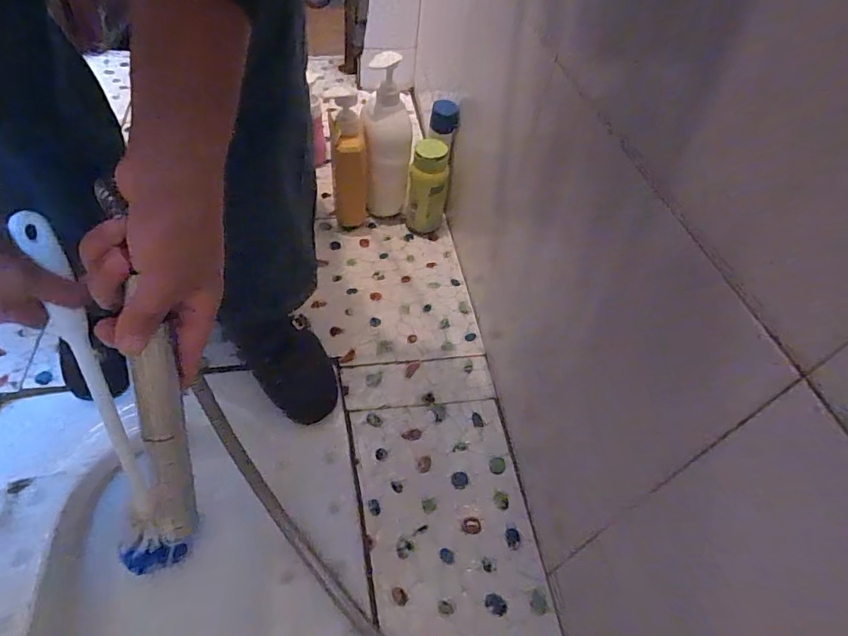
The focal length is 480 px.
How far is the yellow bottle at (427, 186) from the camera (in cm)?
76.1
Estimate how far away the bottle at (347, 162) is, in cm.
73.6
